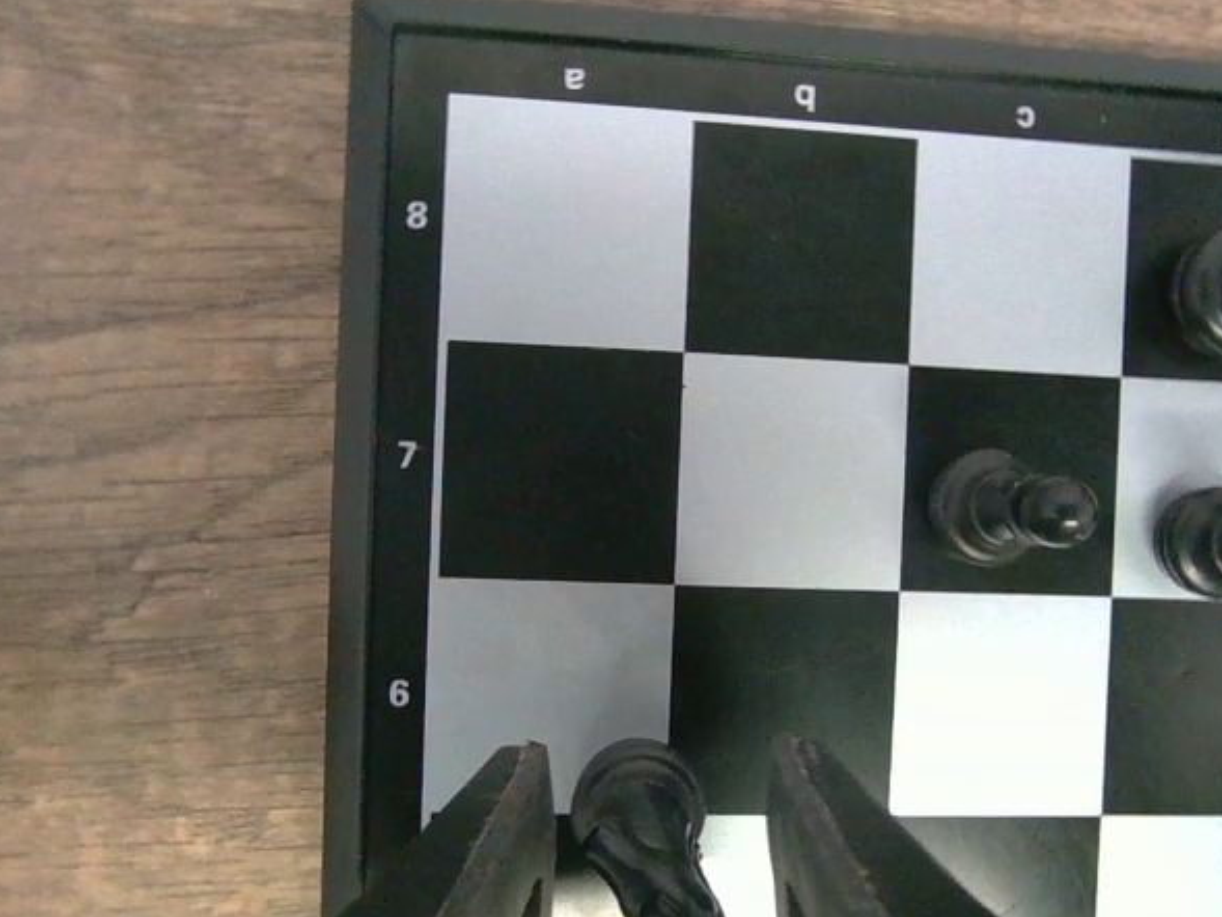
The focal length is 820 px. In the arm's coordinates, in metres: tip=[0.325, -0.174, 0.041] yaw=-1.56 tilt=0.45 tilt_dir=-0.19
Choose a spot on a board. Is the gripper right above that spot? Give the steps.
Board: pixel (698, 281)
Spot straight below the gripper: (662, 790)
Gap right in the picture: about 0.008 m
Gap up in the picture: about 0.064 m
Picture right, in the arm's axes = (cos(yaw), sin(yaw)) = (cos(-1.56), sin(-1.56)) = (0.011, -1.000)
Picture up, in the arm's axes = (-sin(yaw), cos(yaw)) = (1.000, 0.011)
Move = gap right * picture right + gap up * picture up = 0.008 * (0.011, -1.000) + 0.064 * (1.000, 0.011) = (0.064, -0.007) m
Goal = tip + move = (0.325, -0.174) + (0.064, -0.007) = (0.389, -0.181) m
Distance to move = sqrt(0.064^2 + (-0.007)^2) = 0.064 m
Lined up (within 0.02 m)? 0.064 >= 0.02, so no
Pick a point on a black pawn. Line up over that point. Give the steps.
Black pawn: pixel (996, 509)
Spot straight below the gripper: (662, 790)
Gap right in the picture: about 0.043 m
Gap up in the picture: about 0.033 m
Picture right, in the arm's axes = (cos(yaw), sin(yaw)) = (cos(-1.56), sin(-1.56)) = (0.011, -1.000)
Picture up, in the arm's axes = (-sin(yaw), cos(yaw)) = (1.000, 0.011)
Move = gap right * picture right + gap up * picture up = 0.043 * (0.011, -1.000) + 0.033 * (1.000, 0.011) = (0.033, -0.043) m
Goal = tip + move = (0.325, -0.174) + (0.033, -0.043) = (0.358, -0.217) m
Distance to move = sqrt(0.033^2 + (-0.043)^2) = 0.054 m
Lined up before moving (within 0.02 m)? 0.054 >= 0.02, so no
